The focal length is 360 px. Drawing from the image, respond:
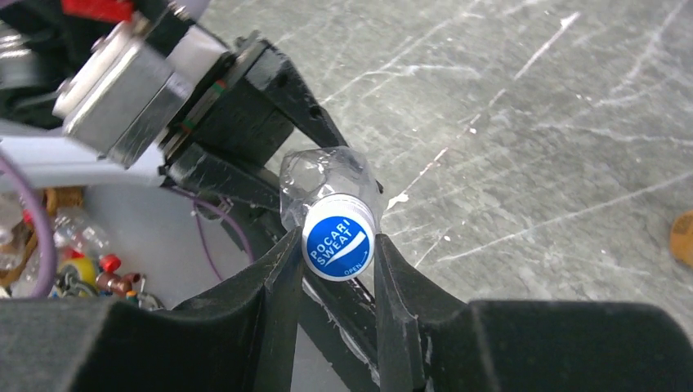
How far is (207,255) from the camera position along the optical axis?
619 mm

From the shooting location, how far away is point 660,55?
14.96 inches

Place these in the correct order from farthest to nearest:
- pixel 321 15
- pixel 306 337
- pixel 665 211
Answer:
pixel 321 15
pixel 665 211
pixel 306 337

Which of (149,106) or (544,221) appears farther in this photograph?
(544,221)

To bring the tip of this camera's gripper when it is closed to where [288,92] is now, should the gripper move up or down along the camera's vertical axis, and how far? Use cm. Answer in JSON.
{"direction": "up", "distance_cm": 7.2}

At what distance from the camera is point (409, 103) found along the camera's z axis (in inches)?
19.25

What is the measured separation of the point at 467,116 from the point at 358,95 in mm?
159

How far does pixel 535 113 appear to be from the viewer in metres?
0.426

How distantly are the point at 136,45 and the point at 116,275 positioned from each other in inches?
28.96

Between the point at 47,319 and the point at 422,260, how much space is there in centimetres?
46.5

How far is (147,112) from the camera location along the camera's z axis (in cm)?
12.5

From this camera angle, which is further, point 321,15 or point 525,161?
point 321,15

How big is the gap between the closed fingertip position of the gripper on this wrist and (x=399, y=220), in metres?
0.348

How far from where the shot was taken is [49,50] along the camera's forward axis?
198 mm

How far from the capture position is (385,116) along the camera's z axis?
50.2 centimetres

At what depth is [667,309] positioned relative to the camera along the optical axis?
37.2 cm

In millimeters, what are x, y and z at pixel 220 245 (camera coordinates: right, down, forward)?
(-228, 88, 608)

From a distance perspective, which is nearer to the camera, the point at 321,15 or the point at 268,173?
the point at 268,173

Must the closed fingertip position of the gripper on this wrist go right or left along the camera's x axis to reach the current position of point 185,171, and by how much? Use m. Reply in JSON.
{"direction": "left", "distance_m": 0.078}

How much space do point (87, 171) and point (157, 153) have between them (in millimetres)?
77

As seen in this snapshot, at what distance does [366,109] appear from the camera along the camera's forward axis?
0.514 metres

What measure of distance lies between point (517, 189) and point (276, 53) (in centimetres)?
35.7

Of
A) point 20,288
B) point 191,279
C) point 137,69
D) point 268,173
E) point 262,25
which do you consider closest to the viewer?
point 137,69

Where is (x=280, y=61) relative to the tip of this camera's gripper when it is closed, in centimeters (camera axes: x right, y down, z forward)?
(-3.0, -8.4, 2.4)

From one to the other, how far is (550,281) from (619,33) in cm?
29.2

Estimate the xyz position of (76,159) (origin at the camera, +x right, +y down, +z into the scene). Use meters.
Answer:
(-0.308, -0.039, 0.391)

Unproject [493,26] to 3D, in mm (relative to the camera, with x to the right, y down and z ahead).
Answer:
(179, -214, 448)
